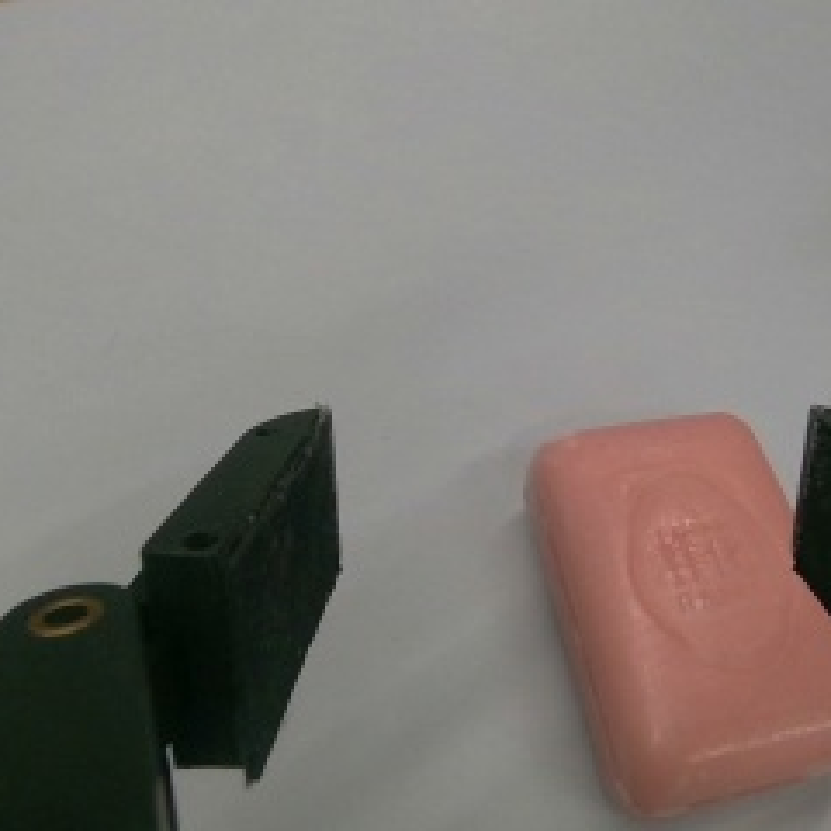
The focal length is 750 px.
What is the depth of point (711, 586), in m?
0.144
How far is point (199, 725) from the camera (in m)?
0.071
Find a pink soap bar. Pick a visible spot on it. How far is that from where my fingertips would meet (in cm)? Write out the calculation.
Where the fingertips would meet: pixel (552, 465), depth ≈ 11.4 cm
Pink soap bar: pixel (728, 694), depth ≈ 13.3 cm
Forward = object depth - fingertip depth = 13.3 - 11.4 = 1.9 cm
Right of the fingertips ≈ 3.3 cm
Down from the fingertips ≈ 4.2 cm
Total distance = √(forward² + right² + down²) = √(1.9² + 3.3² + 4.2²) = 5.7 cm
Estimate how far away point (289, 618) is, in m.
0.082
